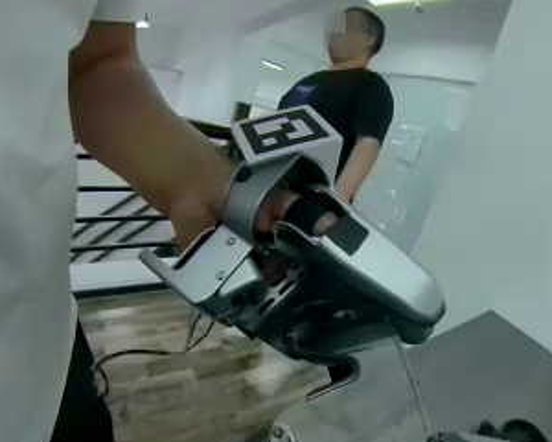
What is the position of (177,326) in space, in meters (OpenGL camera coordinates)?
(-0.587, -0.575, -1.546)

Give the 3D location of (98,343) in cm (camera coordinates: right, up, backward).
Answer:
(-95.8, -57.0, -131.9)

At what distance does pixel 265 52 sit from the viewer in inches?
154.29

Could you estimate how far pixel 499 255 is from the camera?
75.9 cm

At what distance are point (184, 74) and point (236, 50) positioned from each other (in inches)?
31.23

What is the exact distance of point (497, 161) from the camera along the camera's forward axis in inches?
31.59

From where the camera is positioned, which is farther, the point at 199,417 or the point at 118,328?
the point at 118,328

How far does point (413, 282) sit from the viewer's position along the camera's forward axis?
5.26 inches

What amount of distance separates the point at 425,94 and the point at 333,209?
3661 mm

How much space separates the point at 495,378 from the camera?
0.42 metres

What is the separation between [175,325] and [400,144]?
124.74 inches

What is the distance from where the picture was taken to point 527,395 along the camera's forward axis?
0.37 meters

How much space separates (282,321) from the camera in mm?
194

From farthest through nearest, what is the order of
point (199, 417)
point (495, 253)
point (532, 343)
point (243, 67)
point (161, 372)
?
point (243, 67) > point (161, 372) > point (199, 417) > point (495, 253) > point (532, 343)

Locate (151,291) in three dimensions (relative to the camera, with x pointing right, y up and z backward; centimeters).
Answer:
(-84.3, -43.4, -183.7)

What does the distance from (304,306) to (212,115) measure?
4288mm

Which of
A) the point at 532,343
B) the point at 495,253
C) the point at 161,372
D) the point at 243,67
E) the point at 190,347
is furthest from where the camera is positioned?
the point at 243,67

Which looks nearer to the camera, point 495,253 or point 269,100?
point 495,253

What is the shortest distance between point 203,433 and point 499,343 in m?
1.14

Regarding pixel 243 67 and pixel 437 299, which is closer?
pixel 437 299

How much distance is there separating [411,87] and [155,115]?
150.62 inches

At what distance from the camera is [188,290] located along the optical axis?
0.535ft

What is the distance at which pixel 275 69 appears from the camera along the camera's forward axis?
4098mm
